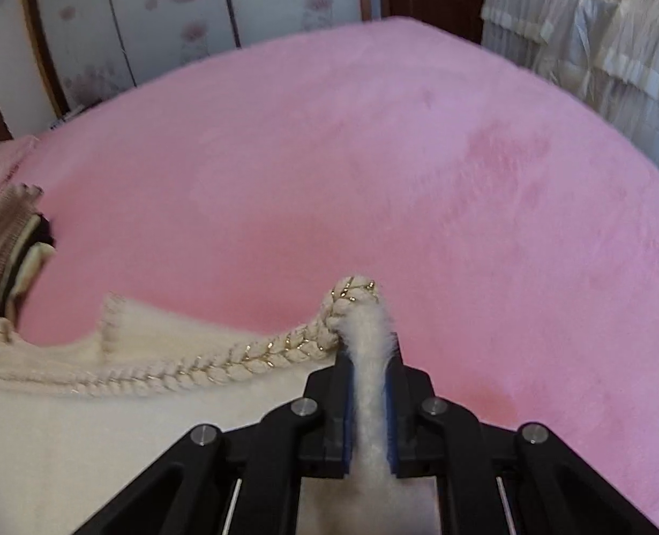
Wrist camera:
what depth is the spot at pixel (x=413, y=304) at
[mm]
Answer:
185
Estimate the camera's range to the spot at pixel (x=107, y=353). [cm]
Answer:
18.2
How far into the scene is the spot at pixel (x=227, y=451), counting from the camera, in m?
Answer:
0.067
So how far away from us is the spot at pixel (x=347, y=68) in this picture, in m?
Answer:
0.529
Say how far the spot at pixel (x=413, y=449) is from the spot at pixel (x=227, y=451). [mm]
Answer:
44
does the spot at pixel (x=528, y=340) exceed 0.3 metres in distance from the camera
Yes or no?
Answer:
No
